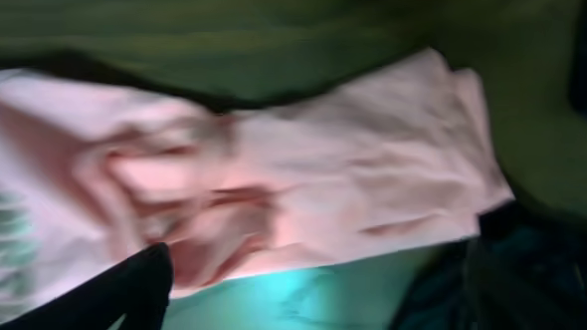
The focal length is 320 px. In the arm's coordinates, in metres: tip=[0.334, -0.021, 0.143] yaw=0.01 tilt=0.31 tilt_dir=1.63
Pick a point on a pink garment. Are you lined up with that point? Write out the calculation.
Pink garment: at (348, 175)
Spot straight below the gripper: (319, 173)
Error right in the picture: about 0.021 m
Error up in the picture: about -0.002 m
Picture right, in the arm's axes = (cos(yaw), sin(yaw)) = (cos(0.01), sin(0.01)) = (1.000, 0.010)
Picture up, in the arm's axes = (-sin(yaw), cos(yaw)) = (-0.010, 1.000)
Move = error right * picture right + error up * picture up = 0.021 * (1.000, 0.010) + (-0.002) * (-0.010, 1.000) = (0.021, -0.002) m
New position = tip + move = (0.334, -0.021) + (0.021, -0.002) = (0.355, -0.023) m
Distance to move = sqrt(0.021^2 + (-0.002)^2) = 0.021 m
Lined up (within 0.02 m)? 0.021 >= 0.02, so no
